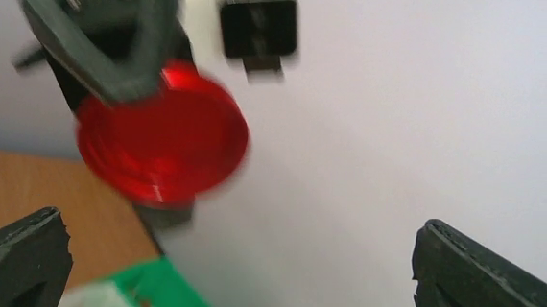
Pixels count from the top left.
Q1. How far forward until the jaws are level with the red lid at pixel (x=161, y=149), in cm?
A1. 5 centimeters

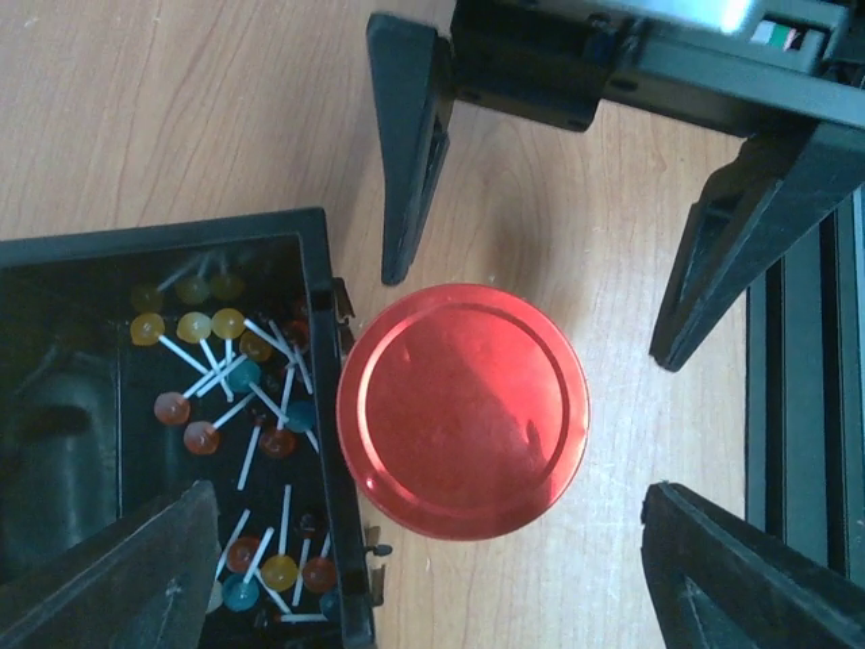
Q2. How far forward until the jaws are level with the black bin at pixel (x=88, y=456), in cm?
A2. 11 centimeters

